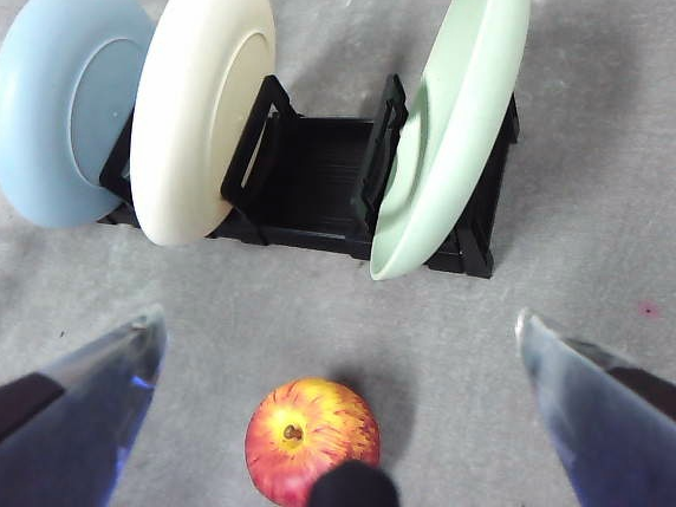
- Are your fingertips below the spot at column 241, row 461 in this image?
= no
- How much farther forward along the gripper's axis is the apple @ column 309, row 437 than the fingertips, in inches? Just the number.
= 4.2
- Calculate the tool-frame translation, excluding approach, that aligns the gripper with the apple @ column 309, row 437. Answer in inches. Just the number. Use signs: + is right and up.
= (-0.7, -5.4)
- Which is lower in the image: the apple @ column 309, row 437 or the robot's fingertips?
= the apple @ column 309, row 437
